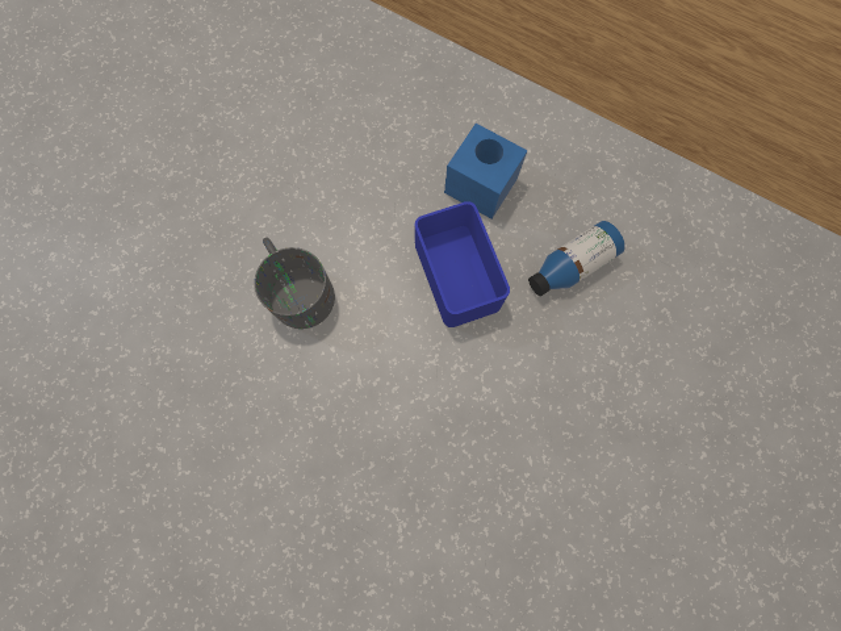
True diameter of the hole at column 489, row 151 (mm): 38
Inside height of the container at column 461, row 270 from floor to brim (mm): 67
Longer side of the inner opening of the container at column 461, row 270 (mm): 133
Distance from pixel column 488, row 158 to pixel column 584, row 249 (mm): 192
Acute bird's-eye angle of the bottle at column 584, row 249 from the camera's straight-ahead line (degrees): 56
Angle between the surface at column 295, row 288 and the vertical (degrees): 90
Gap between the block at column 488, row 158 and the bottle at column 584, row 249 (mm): 97
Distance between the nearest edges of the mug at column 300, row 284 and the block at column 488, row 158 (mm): 212
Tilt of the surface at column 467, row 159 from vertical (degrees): 90
